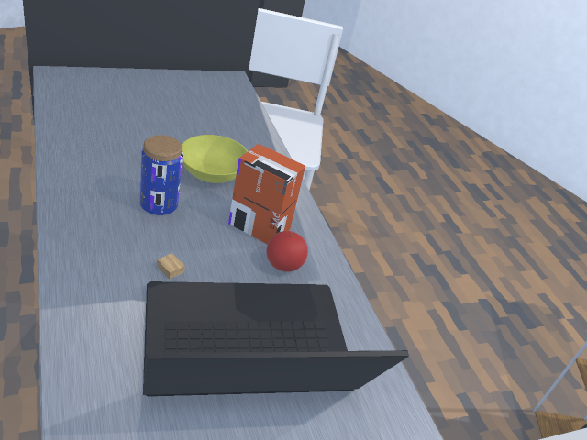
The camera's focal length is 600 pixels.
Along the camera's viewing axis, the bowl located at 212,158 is 134 centimetres out.
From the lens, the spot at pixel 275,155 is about 112 centimetres away.
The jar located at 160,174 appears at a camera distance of 111 centimetres.
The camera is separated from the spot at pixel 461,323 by 242 centimetres.
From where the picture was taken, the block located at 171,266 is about 105 centimetres away.
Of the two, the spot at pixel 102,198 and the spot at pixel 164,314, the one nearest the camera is the spot at pixel 164,314.
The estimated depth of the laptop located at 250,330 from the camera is 98 centimetres.
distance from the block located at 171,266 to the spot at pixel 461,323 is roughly 167 centimetres
